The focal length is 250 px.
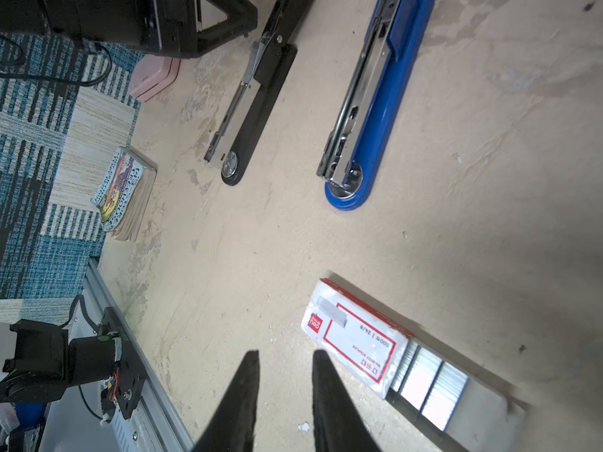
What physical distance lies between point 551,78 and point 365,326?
0.535ft

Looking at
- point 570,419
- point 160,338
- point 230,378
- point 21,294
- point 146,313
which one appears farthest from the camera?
point 21,294

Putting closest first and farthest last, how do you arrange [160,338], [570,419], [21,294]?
[570,419] < [160,338] < [21,294]

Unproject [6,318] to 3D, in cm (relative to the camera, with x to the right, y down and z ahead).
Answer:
(-64.8, 18.9, 51.8)

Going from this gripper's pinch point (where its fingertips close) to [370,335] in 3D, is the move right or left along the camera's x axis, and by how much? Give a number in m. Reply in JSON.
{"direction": "right", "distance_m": 0.050}

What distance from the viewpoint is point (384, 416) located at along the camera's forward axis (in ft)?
0.537

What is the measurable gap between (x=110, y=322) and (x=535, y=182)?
0.581 m

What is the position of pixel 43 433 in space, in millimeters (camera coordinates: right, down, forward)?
(-639, 483, 594)

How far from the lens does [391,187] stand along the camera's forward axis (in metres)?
0.183

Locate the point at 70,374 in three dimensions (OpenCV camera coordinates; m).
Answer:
(-0.321, 0.193, 0.334)

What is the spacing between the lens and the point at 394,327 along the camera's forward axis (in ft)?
0.522

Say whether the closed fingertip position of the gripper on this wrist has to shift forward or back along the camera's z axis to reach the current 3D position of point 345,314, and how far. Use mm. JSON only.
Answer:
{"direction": "forward", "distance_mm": 81}

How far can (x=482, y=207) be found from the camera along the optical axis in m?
0.150

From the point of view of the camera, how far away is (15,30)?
0.456ft

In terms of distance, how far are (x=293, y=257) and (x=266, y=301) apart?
0.048m

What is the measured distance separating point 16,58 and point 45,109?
0.276 feet

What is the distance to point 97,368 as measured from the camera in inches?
14.13

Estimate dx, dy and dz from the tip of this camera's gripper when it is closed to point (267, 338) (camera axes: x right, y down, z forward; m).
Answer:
(-0.024, 0.046, 0.134)

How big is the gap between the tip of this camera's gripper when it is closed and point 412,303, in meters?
0.103

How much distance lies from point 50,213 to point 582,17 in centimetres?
80.8

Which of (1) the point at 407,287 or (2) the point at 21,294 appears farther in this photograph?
(2) the point at 21,294

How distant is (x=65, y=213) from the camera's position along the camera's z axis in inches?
21.65

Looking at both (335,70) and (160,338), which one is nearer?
(335,70)

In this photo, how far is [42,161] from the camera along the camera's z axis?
0.500m

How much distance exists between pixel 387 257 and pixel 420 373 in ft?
0.215

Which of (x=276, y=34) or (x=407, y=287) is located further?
(x=276, y=34)

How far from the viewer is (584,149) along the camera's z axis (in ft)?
0.425
